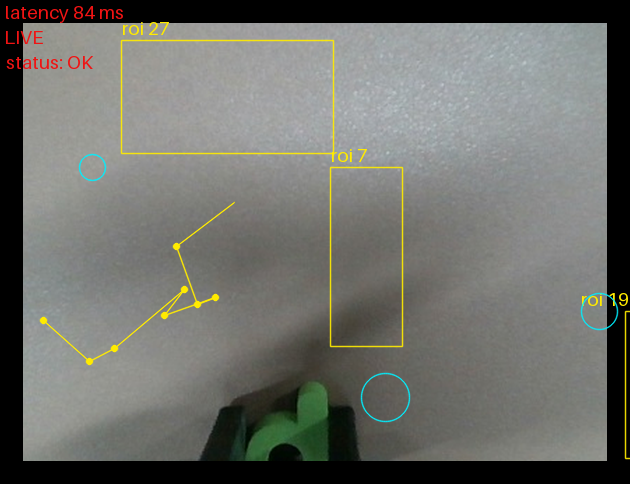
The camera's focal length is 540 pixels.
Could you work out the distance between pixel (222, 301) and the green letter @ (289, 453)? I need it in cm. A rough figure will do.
5
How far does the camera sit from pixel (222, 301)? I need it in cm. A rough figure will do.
15
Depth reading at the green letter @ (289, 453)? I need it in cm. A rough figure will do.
16
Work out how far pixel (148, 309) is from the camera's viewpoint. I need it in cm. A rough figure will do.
16
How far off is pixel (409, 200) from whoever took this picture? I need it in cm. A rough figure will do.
15
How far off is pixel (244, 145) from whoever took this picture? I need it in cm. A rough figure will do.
15
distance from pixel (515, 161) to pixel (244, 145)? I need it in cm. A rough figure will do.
7
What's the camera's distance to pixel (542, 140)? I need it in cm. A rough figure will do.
14
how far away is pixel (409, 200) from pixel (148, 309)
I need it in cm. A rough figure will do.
8
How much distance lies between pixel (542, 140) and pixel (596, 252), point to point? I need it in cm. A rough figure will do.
3
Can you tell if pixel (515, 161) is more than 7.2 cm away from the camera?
Yes.
